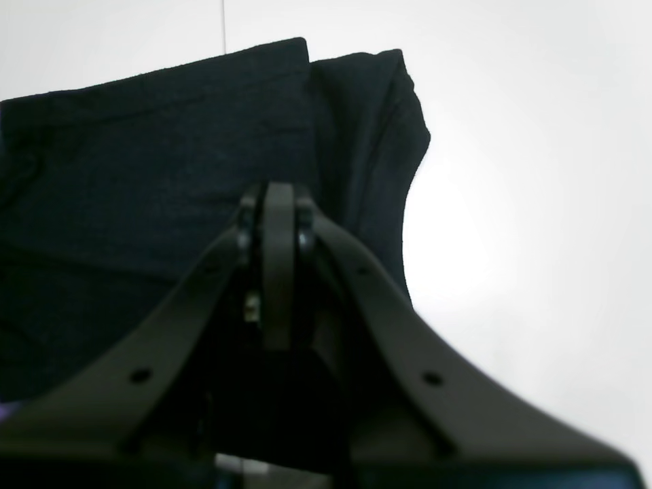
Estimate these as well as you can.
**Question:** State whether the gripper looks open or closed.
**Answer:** It looks closed.

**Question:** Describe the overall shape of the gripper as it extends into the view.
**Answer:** Tapered, narrowing toward the tip.

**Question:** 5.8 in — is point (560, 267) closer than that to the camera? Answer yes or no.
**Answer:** no

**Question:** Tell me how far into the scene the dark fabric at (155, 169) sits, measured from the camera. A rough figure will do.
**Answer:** I'd estimate 8 in.

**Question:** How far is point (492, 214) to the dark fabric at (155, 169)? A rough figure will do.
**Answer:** I'd say 7 in.

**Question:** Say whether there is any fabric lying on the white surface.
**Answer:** Yes, there is.

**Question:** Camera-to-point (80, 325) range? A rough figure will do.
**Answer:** Close to 7 in.

